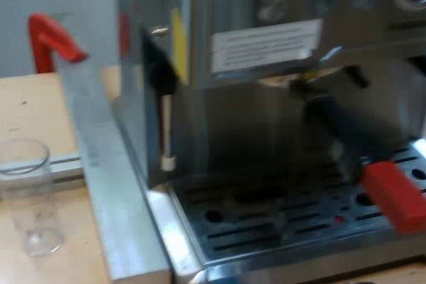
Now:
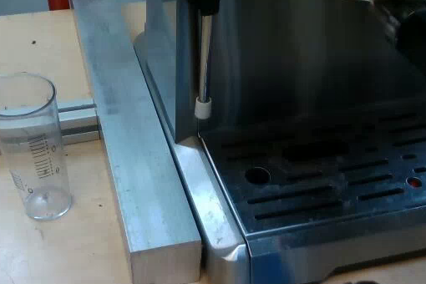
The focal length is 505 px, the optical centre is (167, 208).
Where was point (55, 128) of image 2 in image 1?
[50, 180]
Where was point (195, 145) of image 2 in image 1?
[163, 191]
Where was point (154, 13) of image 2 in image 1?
[129, 85]
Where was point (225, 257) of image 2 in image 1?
[189, 282]
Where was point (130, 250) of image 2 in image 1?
[112, 278]
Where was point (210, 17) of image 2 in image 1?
[169, 96]
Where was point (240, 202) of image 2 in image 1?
[200, 237]
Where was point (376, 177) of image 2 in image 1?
[308, 214]
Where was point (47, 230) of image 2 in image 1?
[42, 264]
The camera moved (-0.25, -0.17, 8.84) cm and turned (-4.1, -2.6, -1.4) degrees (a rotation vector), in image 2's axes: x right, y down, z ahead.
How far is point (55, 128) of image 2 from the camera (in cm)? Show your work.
Match in image 1: (50, 180)
Lens distortion: small
With the camera's turn undone = (50, 180) rotated by (4.1, 2.6, 1.4) degrees = (74, 141)
Shift in x = 74 - 55 = 19 px
Pixels from centre = 74 - 167 = -93 px
Depth = (focal length × move right - pixels from centre × move ahead) / shift = (505 × (-0.25) - (-93) × 8.84) / 19 = (-126.25 - (-822.12)) / 19 = 695.87 / 19 = 36.6 cm
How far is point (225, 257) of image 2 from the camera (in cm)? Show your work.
Match in image 1: (189, 282)
Lens distortion: small
With the camera's turn undone = (189, 282) rotated by (4.1, 2.6, 1.4) degrees = (210, 246)
Shift in x = 210 - 225 = -15 px
Pixels from centre = 210 - 167 = 43 px
Depth = (focal length × move right - pixels from centre × move ahead) / shift = (505 × (-0.25) - 43 × 8.84) / (-15) = (-126.25 - 380.12) / (-15) = -506.37 / (-15) = 33.8 cm
